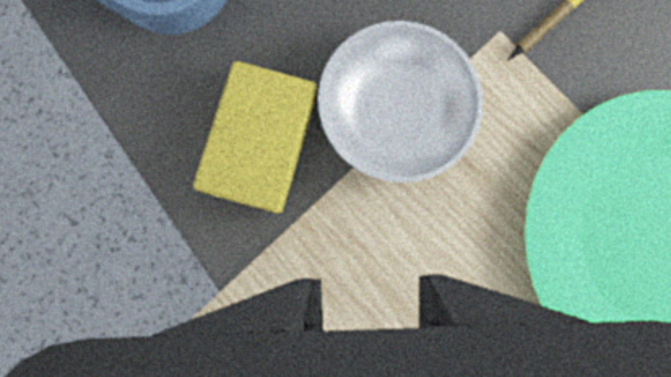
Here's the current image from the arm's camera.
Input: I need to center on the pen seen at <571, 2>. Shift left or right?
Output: right
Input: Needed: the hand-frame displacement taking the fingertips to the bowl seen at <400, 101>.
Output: 2.5 centimetres right, 0.7 centimetres up and 30.0 centimetres forward
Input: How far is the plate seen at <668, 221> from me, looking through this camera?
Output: 45.6 centimetres
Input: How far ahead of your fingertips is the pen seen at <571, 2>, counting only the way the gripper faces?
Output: 32.9 centimetres
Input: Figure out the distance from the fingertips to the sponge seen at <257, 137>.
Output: 27.1 centimetres
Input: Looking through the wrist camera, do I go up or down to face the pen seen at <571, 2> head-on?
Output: up
